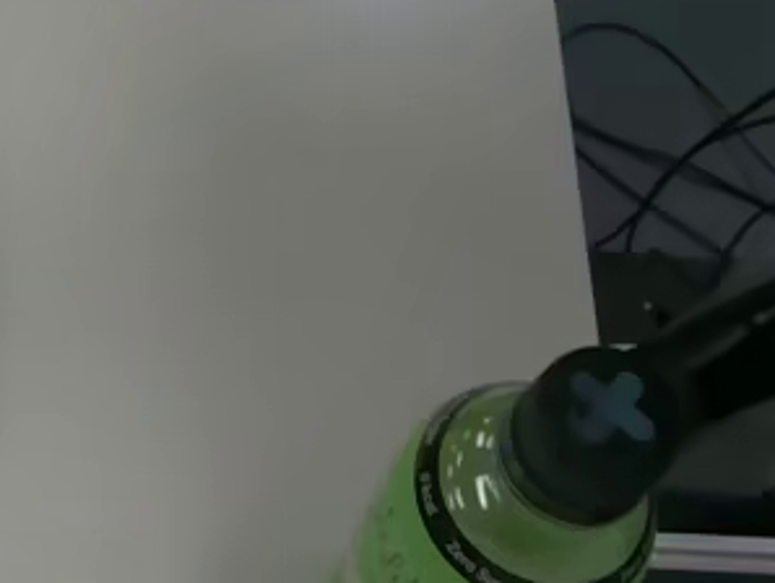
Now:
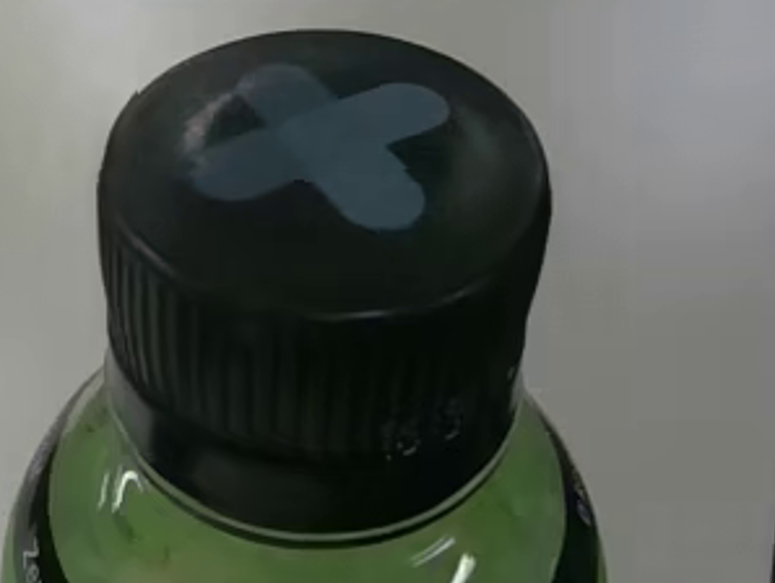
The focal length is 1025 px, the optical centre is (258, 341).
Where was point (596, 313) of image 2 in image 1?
[454, 215]
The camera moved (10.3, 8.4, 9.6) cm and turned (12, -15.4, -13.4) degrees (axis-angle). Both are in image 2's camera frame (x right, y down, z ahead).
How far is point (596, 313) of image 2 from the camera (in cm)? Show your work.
In image 1: (454, 215)
Lens distortion: small
Corrected for the turn = (454, 215) rotated by (-12, 15.4, 13.4) degrees = (763, 517)
Disparity in y = 517 − 313 = 204 px
Pixels from centre = 517 − 341 = 176 px
Depth = (focal length × move down − pixels from centre × move ahead) ÷ disparity = (1025 × 8.4 − 176 × 9.6) ÷ 204 = (8610 − 1689.6) ÷ 204 = 6920.4 ÷ 204 = 33.9 cm
